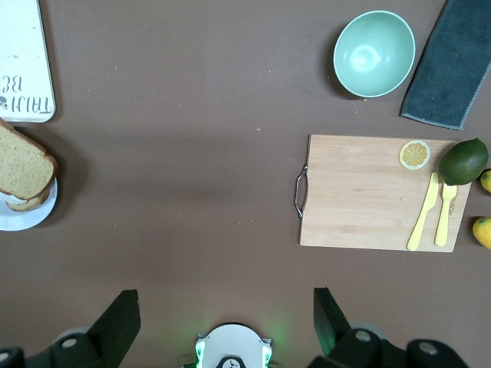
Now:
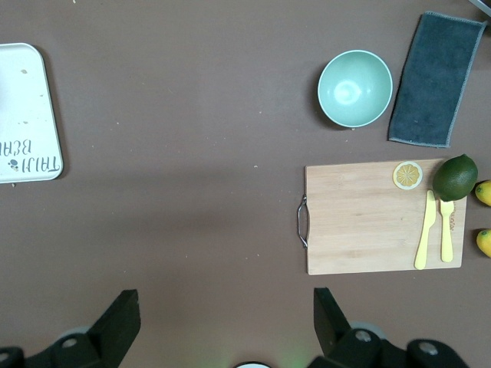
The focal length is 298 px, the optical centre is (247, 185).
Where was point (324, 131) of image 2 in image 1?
[335, 99]
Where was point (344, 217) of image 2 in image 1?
[344, 191]
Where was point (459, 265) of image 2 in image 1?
[450, 250]
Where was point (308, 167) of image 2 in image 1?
[312, 136]
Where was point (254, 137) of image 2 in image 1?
[260, 98]
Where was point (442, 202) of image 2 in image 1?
[445, 186]
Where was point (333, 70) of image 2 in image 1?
[353, 32]
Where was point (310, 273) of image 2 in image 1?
[302, 243]
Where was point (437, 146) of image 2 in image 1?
[450, 127]
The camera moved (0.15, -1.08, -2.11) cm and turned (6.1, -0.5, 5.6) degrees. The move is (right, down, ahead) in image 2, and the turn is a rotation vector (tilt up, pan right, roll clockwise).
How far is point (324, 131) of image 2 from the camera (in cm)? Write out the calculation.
Match in image 1: (335, 99)
Lens distortion: small
Without the rotation = (335, 99) rotated by (-6.1, 0.5, -5.6) degrees = (328, 124)
Parallax in y = 124 - 131 = -7 px, too small to triangulate
Depth ≈ 59.4 cm
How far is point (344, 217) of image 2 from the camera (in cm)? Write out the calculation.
Match in image 1: (344, 191)
Lens distortion: small
Without the rotation = (344, 191) rotated by (-6.1, 0.5, -5.6) degrees = (349, 213)
Parallax in x = 349 - 344 = 5 px, too small to triangulate
Depth ≈ 61.5 cm
